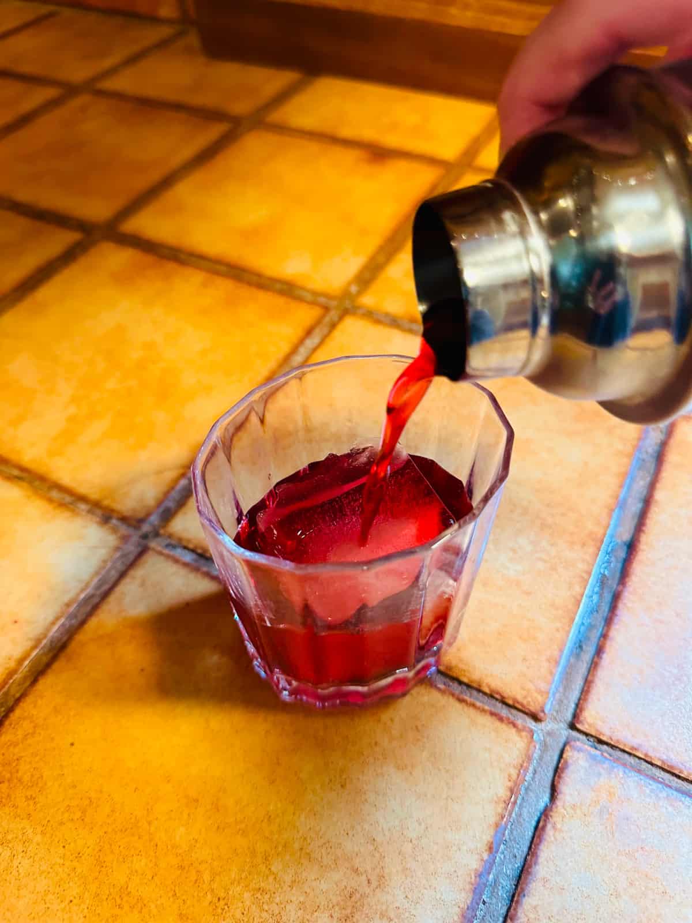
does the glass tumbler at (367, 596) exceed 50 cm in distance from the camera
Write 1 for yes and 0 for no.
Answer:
0
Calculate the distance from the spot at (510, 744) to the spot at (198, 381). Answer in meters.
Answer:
0.189 m.
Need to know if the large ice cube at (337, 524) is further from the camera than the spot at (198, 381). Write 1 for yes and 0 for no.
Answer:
0
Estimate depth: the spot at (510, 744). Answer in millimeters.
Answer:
324 mm.
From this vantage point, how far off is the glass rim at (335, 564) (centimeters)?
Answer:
29.6 cm.
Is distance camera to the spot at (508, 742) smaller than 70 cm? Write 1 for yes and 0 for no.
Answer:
1
